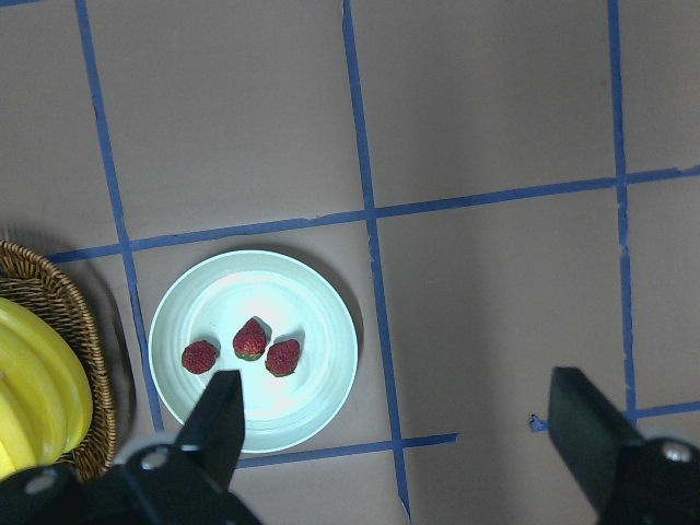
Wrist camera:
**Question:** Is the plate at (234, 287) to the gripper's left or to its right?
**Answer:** For the plate at (234, 287), it's left.

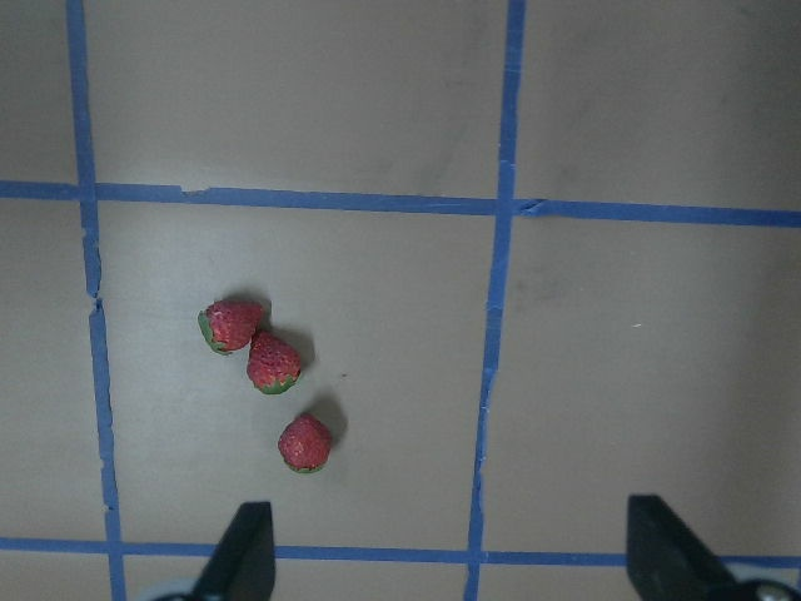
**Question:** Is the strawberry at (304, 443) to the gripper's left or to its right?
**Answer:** For the strawberry at (304, 443), it's left.

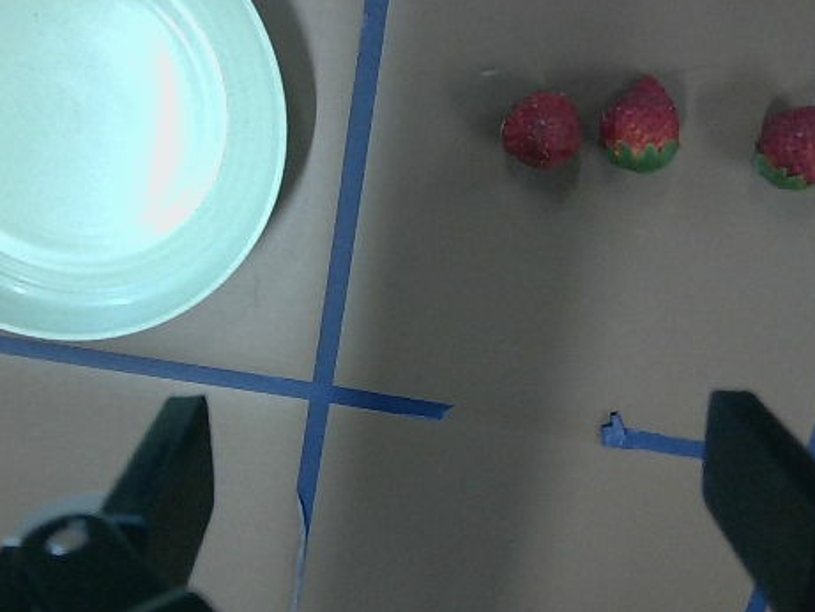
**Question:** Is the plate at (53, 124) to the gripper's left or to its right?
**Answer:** For the plate at (53, 124), it's left.

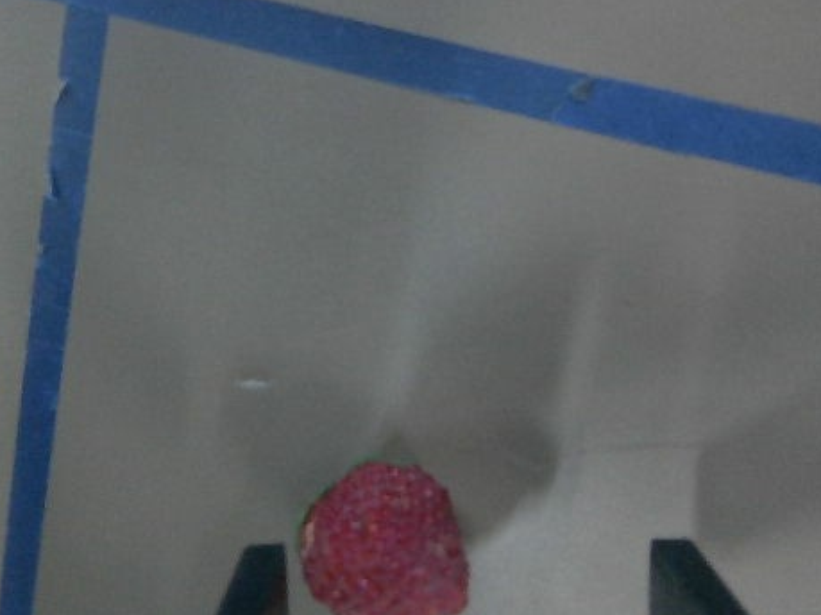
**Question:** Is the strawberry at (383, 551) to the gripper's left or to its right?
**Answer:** For the strawberry at (383, 551), it's left.

